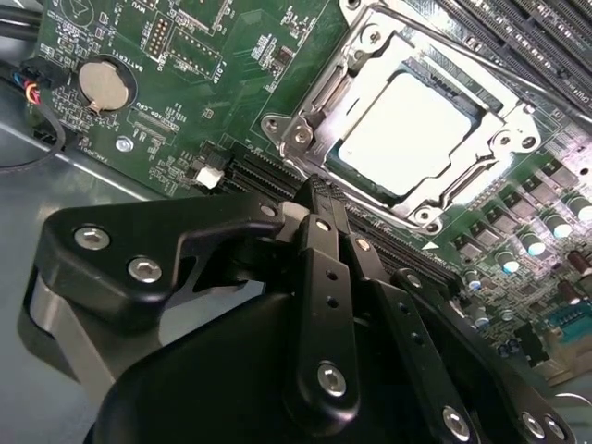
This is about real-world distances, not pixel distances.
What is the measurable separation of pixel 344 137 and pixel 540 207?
101mm

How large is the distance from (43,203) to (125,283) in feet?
0.379

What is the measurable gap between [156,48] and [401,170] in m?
0.111

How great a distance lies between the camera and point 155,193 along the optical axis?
183mm

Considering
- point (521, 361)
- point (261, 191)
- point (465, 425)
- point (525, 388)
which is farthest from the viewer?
point (521, 361)

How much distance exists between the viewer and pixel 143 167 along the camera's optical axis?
17.5 cm

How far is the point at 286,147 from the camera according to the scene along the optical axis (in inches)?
6.26

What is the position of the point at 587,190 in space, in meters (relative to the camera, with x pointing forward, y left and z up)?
(0.165, -0.134, 0.014)

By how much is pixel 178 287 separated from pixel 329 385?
0.155 feet

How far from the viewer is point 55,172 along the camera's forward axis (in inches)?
6.28

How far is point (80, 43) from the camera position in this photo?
0.144 metres

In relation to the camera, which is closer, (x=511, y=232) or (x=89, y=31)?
(x=89, y=31)

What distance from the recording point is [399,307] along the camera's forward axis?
93mm

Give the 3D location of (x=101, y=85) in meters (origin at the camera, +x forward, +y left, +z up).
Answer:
(0.147, 0.078, 0.055)

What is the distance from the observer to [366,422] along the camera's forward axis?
0.214ft

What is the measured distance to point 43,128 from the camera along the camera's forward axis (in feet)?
0.517

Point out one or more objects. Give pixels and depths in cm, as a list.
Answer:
- round silver battery (104, 82): 14.6 cm
- cpu cover (319, 97): 14.4 cm

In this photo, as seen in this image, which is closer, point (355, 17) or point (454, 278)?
point (355, 17)
